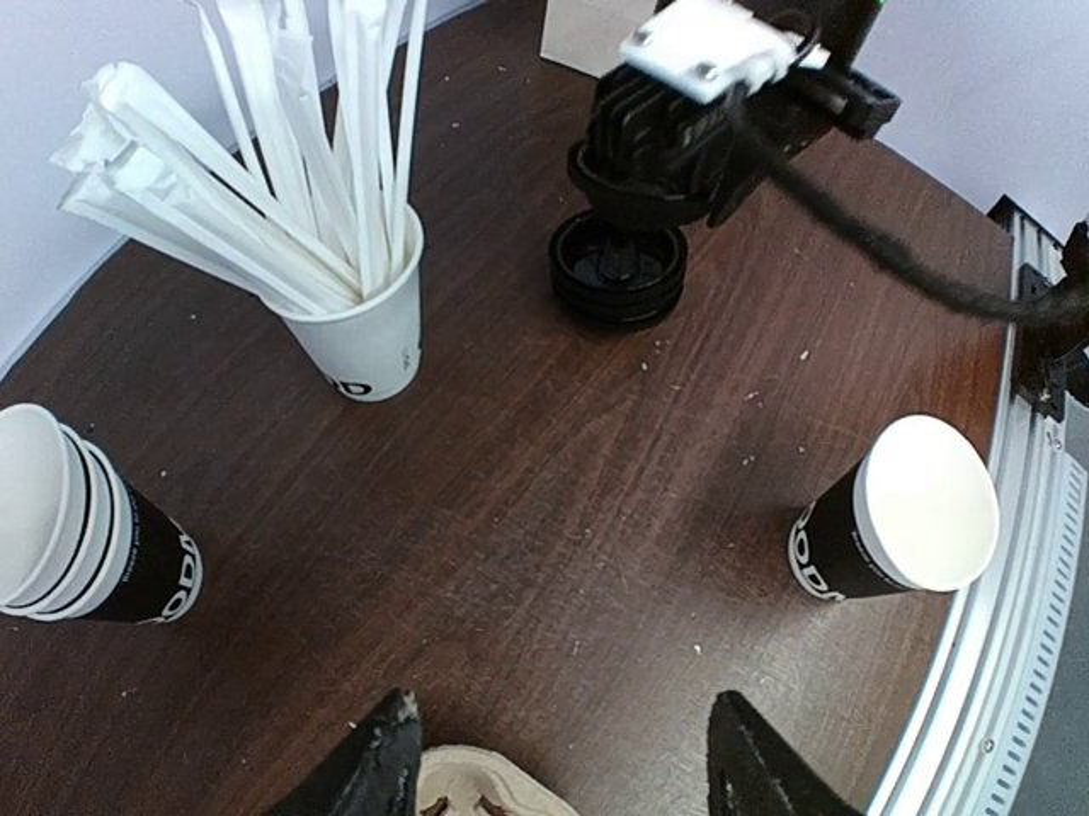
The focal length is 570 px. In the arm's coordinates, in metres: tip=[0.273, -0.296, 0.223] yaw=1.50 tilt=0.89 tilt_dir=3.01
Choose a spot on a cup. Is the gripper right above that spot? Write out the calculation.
Cup: at (909, 522)
Spot straight below the gripper: (533, 702)
Error right in the picture ≈ 0.167 m
Error up in the picture ≈ 0.069 m
Picture right, in the arm's axes = (cos(yaw), sin(yaw)) = (cos(1.50), sin(1.50)) = (0.071, 0.997)
Picture up, in the arm's axes = (-sin(yaw), cos(yaw)) = (-0.997, 0.071)
Move = error right × picture right + error up × picture up = 0.167 × (0.071, 0.997) + 0.069 × (-0.997, 0.071) = (-0.057, 0.171) m
Target = tip + move = (0.273, -0.296) + (-0.057, 0.171) = (0.216, -0.125) m
Distance to move = √((-0.057)² + 0.171²) = 0.180 m
Lined up (within 0.02 m)? 0.180 ≥ 0.02, so no
